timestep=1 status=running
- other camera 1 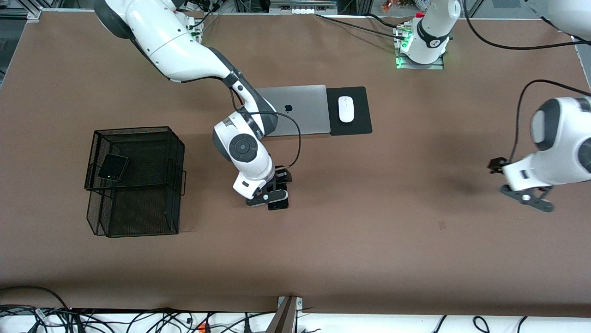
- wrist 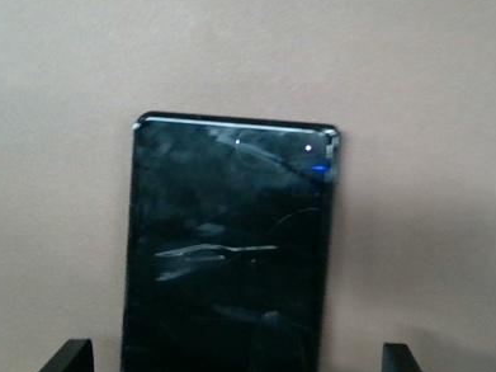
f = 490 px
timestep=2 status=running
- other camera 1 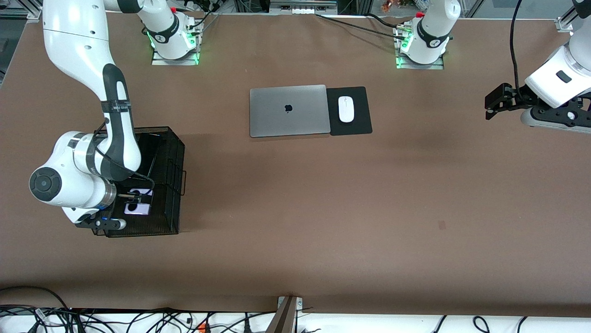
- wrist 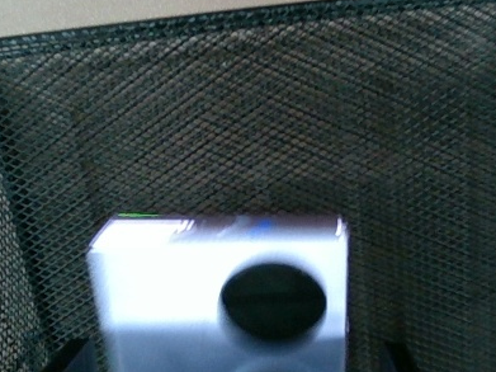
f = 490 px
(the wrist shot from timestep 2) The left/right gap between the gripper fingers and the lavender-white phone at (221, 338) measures 0.006 m left.
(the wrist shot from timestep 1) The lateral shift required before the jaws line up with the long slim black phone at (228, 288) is 0.005 m left.
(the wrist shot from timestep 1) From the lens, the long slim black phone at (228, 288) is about 0.174 m away.
